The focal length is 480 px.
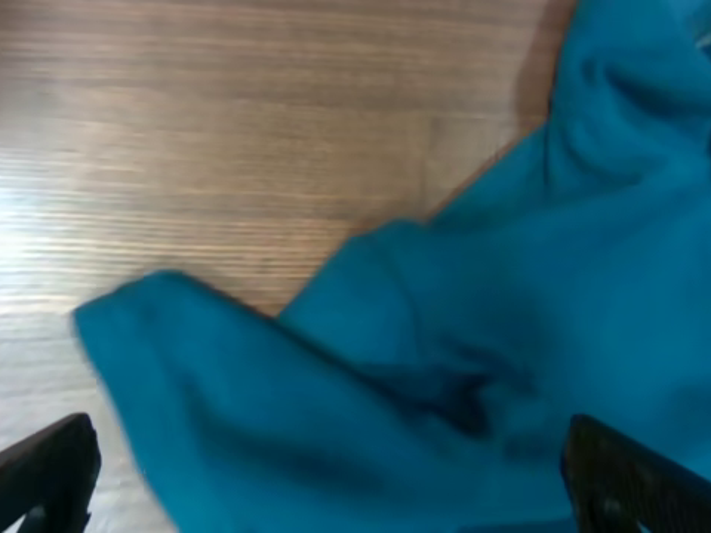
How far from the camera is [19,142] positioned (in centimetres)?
18.5

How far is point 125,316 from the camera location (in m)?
0.194

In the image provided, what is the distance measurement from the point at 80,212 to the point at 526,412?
0.745 ft

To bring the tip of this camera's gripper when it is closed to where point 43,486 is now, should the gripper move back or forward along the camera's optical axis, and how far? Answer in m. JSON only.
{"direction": "back", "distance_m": 0.020}

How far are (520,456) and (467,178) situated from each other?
14.0 cm

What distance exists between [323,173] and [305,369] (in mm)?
89

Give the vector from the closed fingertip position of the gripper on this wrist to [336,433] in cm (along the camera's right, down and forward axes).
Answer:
(-0.3, 4.2, 12.4)

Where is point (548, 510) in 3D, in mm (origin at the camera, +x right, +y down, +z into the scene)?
(95, 120, 239)

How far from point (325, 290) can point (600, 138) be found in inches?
6.37

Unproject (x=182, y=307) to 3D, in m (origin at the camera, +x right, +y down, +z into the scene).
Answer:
(-0.073, 0.017, 0.200)

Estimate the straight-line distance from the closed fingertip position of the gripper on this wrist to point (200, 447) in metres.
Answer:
0.131

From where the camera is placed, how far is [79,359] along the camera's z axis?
7.65 inches

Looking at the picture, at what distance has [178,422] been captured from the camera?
20.0cm

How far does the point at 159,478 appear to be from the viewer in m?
0.199

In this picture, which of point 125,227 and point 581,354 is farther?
point 581,354

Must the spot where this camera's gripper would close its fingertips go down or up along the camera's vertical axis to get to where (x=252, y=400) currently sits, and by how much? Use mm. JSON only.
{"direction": "down", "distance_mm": 25}

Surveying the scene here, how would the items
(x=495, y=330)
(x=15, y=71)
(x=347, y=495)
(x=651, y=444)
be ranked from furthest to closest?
(x=651, y=444)
(x=495, y=330)
(x=347, y=495)
(x=15, y=71)

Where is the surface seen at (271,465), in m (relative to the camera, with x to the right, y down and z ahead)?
(-0.037, 0.088, 0.209)

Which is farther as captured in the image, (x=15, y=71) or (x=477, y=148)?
(x=477, y=148)

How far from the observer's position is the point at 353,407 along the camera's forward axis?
221 mm

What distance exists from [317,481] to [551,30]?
0.822 feet

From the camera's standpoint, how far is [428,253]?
23.0cm

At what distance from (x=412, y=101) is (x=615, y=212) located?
0.402ft

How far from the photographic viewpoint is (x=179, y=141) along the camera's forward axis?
0.202m

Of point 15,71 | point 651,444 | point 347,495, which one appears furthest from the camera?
point 651,444

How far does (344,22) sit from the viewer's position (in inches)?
8.65
